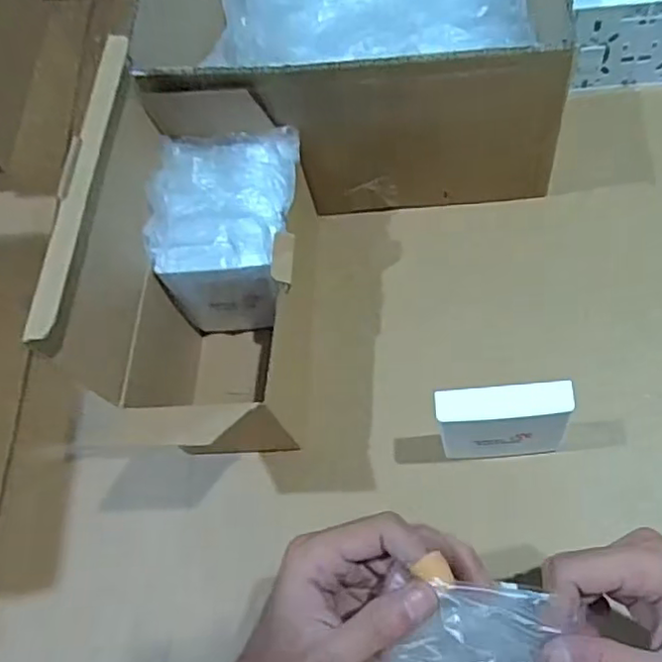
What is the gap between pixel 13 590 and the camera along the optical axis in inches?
18.13

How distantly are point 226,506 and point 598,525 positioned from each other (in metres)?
0.272

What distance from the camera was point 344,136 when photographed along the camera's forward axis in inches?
18.75

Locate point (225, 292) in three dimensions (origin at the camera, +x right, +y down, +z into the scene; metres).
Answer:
(-0.071, -0.024, 0.478)

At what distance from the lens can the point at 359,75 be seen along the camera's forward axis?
0.421m

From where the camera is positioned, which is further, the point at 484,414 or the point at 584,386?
the point at 584,386

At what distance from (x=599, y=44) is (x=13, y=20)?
55.7 centimetres

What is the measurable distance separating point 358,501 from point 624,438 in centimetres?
20.5

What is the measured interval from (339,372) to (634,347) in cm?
23.5

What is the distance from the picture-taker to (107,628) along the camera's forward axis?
0.434 meters

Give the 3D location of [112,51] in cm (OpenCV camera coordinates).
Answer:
(-12.3, -16.4, 42.0)

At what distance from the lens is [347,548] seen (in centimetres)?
28.5

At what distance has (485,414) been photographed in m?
0.364

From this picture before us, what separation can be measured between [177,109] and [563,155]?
318 millimetres

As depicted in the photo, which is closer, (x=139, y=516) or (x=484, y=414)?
(x=484, y=414)

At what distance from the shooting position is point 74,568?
18.08 inches

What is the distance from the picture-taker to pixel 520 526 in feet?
1.331

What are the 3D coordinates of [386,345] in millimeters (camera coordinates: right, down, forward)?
(50, 15, 490)

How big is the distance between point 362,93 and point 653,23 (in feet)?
0.943

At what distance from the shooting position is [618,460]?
1.337 ft
